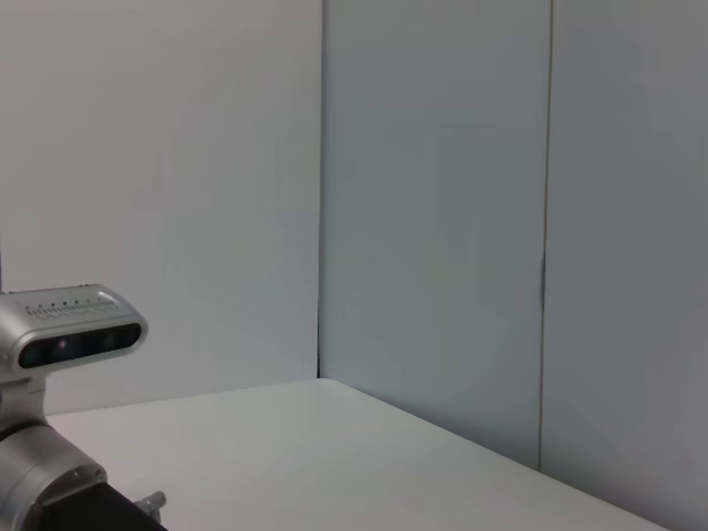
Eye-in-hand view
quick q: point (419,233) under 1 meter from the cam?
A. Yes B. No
A
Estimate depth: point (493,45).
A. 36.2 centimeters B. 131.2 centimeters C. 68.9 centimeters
C
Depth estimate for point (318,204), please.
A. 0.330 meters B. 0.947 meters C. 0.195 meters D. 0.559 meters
B
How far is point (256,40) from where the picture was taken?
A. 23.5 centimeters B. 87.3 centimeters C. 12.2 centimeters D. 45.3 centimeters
B
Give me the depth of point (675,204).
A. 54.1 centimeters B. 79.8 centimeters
A
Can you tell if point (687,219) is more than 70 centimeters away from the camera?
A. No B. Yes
A
